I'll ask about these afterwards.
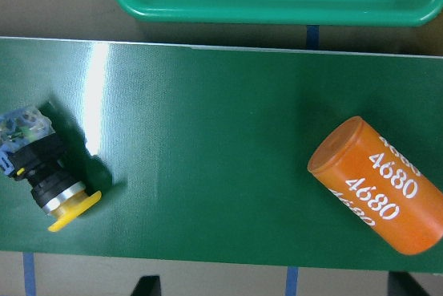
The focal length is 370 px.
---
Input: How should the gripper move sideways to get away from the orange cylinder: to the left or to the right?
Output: Left.
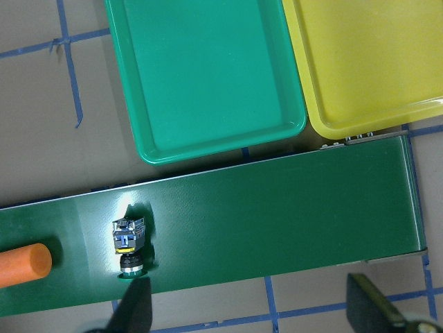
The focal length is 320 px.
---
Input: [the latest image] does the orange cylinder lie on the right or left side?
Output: Left.
